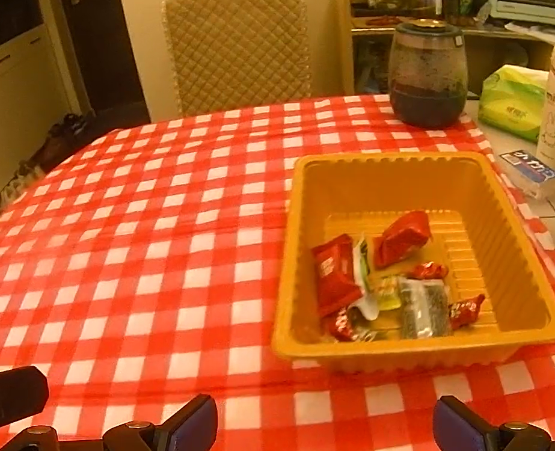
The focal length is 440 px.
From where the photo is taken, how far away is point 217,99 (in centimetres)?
137.5

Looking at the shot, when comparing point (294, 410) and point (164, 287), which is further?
point (164, 287)

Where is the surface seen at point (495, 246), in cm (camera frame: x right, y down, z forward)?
(20.5, 1.6, 39.0)

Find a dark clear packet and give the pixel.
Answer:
(423, 306)

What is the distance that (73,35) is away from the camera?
2.963 m

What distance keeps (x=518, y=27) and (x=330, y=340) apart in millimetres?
1176

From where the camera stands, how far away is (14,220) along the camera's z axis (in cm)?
65.1

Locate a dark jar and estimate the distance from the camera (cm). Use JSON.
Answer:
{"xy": [427, 75], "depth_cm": 62.3}

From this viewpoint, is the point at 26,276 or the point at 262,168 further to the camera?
the point at 262,168

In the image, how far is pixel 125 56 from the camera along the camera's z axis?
10.040ft

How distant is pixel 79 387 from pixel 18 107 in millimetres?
2764

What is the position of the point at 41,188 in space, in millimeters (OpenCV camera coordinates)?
(-420, -79, 722)

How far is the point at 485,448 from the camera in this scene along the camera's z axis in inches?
3.25

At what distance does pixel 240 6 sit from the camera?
1.234 meters

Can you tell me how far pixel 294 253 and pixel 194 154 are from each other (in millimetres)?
384

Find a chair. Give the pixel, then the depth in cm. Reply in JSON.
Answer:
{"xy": [236, 47], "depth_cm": 129.6}

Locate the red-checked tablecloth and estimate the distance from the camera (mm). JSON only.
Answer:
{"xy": [134, 252], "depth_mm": 517}

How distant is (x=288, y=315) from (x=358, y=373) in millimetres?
78

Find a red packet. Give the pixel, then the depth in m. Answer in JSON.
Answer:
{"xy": [336, 276], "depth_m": 0.369}

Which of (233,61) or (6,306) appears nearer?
(6,306)

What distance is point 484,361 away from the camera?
318mm

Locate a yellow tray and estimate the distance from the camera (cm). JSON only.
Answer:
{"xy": [526, 264], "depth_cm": 32.8}

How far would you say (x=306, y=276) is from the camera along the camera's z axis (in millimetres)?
378
